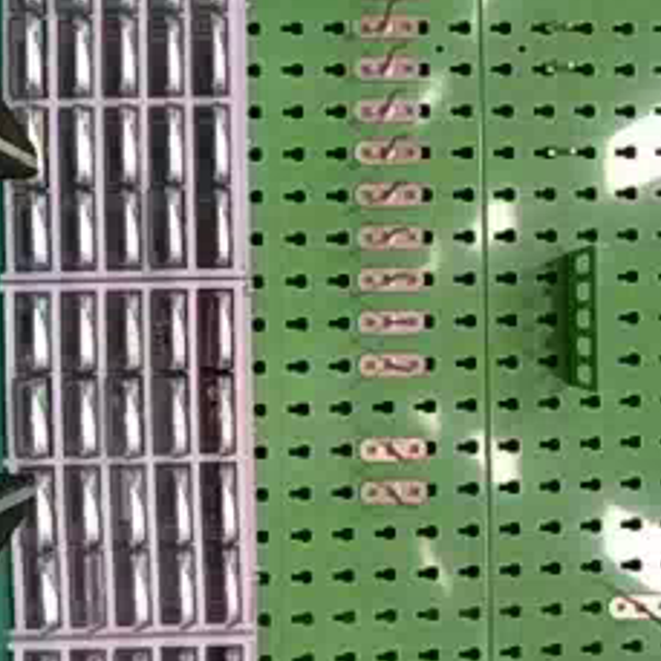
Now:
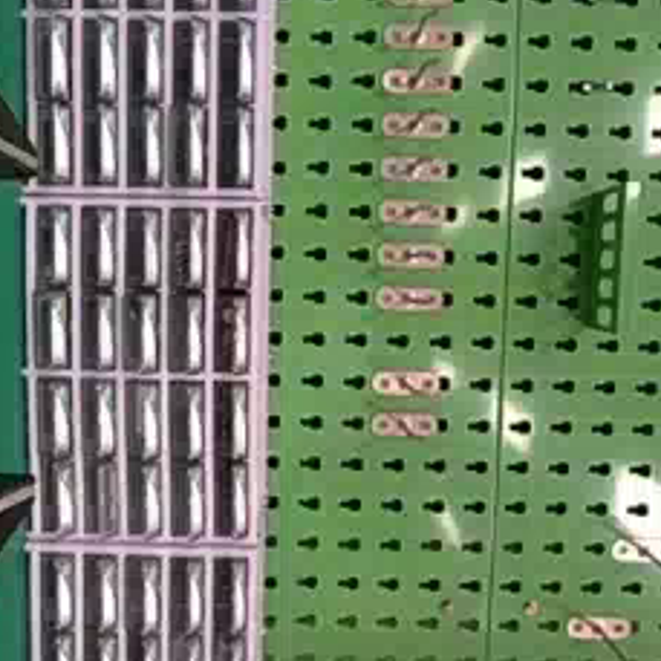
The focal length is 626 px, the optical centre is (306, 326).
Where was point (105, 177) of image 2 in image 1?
[84, 262]
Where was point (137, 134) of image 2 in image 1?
[115, 218]
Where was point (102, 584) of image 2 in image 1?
out of view
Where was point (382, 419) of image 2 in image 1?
[371, 488]
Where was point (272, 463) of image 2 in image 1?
[261, 538]
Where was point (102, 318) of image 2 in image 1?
[84, 404]
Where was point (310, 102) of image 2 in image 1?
[285, 175]
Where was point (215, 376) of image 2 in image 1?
[201, 458]
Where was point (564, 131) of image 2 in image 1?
[532, 194]
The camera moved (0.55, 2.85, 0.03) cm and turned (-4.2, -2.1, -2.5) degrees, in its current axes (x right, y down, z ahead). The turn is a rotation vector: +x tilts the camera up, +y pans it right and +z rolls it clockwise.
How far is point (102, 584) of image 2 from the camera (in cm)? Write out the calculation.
Same point in image 1: out of view, so can't triangulate
Estimated depth ≈ 60.0 cm
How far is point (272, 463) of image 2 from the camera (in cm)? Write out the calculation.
Same point in image 1: (261, 538)
Lens distortion: small
Corrected for the turn = (261, 538) rotated by (4.2, 2.1, 2.5) degrees = (277, 486)
Parallax in y = 486 - 463 = 23 px
Pixels from centre = 486 - 326 = 160 px
Depth = (focal length × move down - pixels from centre × move ahead) / parallax = (626 × 2.85 - 160 × 0.03) / 23 = (1784.1 - 4.8) / 23 = 1779.3 / 23 = 77.4 cm
